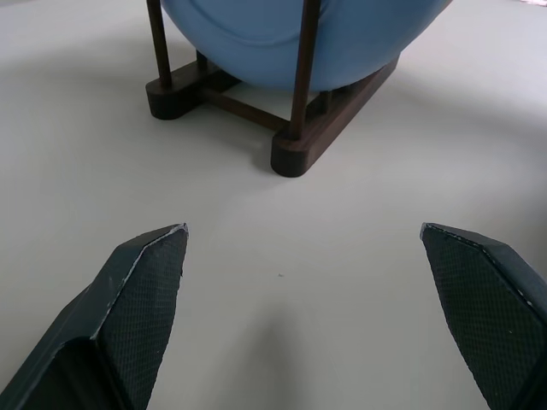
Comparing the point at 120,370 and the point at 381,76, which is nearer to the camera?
the point at 120,370

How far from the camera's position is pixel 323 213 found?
18.6cm

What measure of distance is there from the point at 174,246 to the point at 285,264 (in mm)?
76

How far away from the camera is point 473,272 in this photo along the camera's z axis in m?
0.08

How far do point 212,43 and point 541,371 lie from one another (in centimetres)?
20.7

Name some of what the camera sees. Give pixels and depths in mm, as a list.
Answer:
- rack (295,149): 195 mm

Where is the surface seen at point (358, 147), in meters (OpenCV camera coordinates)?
(0.060, -0.041, 0.234)

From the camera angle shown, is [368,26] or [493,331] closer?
[493,331]

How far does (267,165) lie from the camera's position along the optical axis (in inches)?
8.35

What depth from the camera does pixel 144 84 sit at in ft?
0.89

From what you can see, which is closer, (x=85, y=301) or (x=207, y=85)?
(x=85, y=301)

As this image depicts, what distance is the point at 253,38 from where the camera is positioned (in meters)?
0.18

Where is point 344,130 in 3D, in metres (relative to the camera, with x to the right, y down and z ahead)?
(0.053, -0.056, 0.247)

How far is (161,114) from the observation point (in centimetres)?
23.5

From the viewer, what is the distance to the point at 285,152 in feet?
0.64

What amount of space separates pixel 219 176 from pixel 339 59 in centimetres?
9.3

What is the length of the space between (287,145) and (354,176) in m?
0.05

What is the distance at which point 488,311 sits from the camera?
0.07 m
